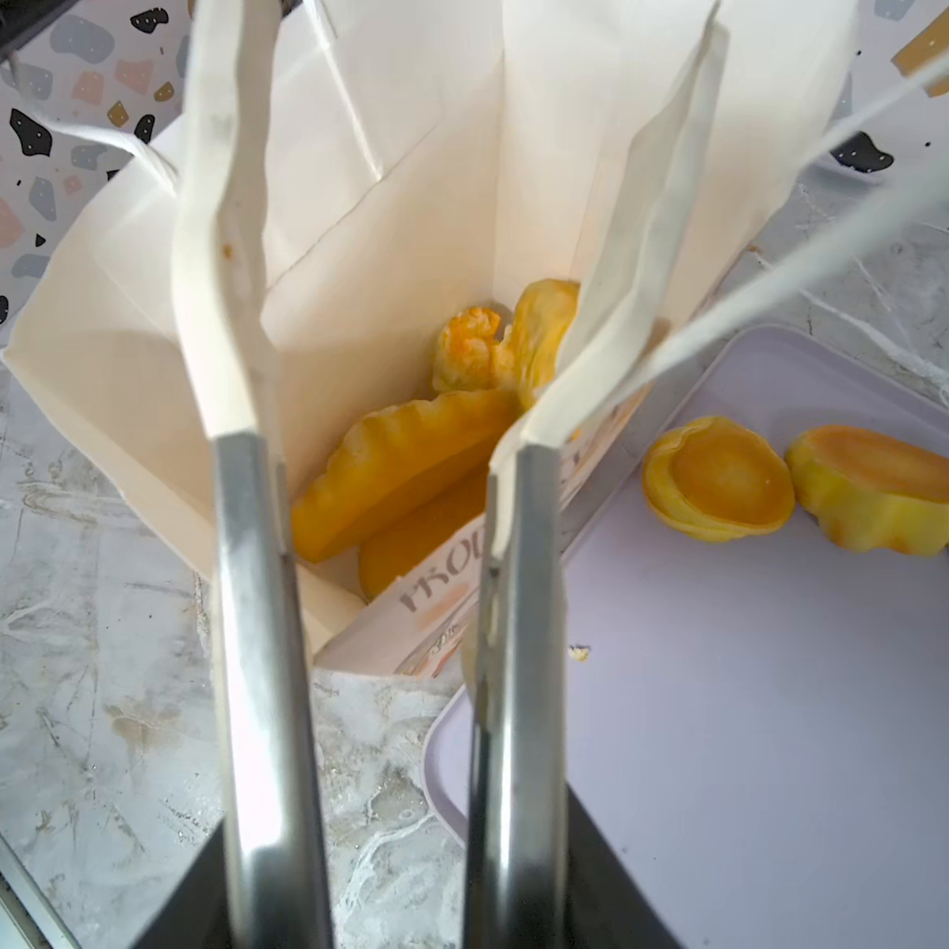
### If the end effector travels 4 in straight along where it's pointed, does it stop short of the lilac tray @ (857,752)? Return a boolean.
True

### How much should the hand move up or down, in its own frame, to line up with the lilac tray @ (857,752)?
Down 0.173 m

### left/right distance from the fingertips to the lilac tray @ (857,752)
Right 0.250 m

